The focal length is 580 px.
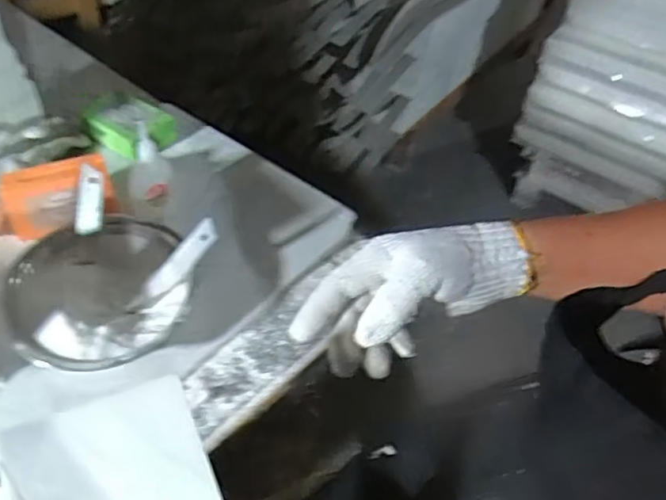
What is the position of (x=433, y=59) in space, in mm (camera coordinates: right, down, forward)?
(249, -494, 1555)

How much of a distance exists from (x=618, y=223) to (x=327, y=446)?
982 mm

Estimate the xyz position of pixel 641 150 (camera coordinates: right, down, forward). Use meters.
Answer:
(0.707, -0.236, 1.500)

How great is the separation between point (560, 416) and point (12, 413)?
0.347 m

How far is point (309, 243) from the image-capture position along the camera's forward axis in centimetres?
52.5

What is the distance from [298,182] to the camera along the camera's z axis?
58.7 cm

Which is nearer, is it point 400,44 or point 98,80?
point 98,80

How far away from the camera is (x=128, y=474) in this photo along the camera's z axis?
0.283 m

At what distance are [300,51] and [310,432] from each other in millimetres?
1021

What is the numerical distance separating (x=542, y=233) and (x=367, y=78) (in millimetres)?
1155

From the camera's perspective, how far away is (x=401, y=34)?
1430 mm

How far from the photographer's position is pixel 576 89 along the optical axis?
144.0 centimetres

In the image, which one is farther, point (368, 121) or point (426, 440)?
point (368, 121)

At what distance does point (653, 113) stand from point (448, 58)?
19.15 inches

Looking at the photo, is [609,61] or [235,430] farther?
[609,61]

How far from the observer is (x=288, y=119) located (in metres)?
1.784

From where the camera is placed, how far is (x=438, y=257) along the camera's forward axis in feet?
1.308

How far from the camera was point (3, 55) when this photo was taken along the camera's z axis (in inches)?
18.36

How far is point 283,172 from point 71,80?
0.327 meters

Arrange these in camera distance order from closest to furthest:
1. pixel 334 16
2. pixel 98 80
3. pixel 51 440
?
pixel 51 440 < pixel 98 80 < pixel 334 16

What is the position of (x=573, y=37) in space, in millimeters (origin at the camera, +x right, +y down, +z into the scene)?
(509, -463, 1356)

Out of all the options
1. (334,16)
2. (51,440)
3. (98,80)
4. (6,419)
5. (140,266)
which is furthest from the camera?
(334,16)

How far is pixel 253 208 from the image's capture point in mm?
552
